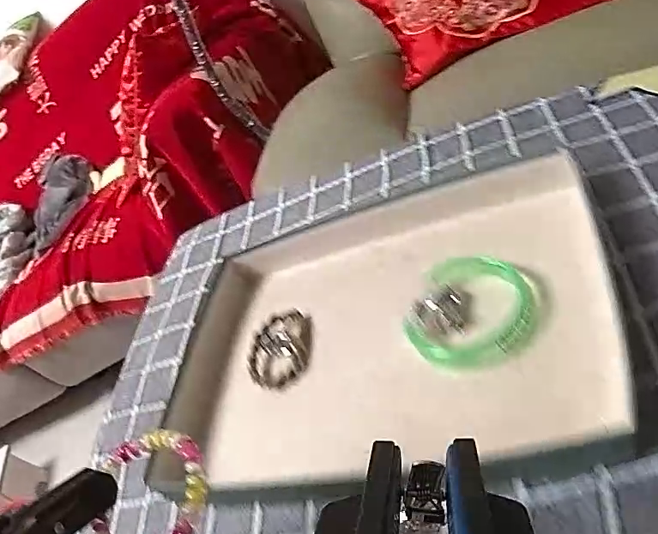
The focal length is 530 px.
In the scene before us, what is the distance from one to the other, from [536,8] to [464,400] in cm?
75.5

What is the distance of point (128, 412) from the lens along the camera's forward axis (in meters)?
0.43

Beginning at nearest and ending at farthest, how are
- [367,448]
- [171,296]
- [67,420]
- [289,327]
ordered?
[367,448] < [289,327] < [171,296] < [67,420]

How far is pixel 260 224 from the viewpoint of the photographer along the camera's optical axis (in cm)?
53.9

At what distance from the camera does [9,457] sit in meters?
1.41

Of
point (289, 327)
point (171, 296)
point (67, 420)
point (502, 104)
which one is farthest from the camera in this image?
point (67, 420)

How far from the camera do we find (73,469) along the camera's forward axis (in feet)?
4.71

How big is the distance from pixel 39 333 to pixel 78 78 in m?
0.81

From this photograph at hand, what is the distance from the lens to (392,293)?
13.83 inches

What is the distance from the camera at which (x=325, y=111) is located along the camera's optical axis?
0.83 m

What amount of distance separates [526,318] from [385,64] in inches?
33.40

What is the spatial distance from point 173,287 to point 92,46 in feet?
4.32

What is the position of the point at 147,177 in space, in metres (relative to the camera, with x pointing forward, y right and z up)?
(0.984, -0.358, 0.179)

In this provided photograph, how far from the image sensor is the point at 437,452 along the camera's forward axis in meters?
0.25

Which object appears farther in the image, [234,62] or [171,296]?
[234,62]

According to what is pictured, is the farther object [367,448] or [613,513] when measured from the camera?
[367,448]

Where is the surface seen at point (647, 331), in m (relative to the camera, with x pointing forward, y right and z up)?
(0.233, 0.161, -0.030)

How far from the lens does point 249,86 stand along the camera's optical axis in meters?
1.19

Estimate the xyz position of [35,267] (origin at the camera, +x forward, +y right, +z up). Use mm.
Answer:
(1350, -846, 22)

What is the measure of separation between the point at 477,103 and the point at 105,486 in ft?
2.16

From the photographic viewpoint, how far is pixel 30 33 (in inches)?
61.45

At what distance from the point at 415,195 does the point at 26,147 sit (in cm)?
173.7

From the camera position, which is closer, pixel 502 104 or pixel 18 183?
pixel 502 104
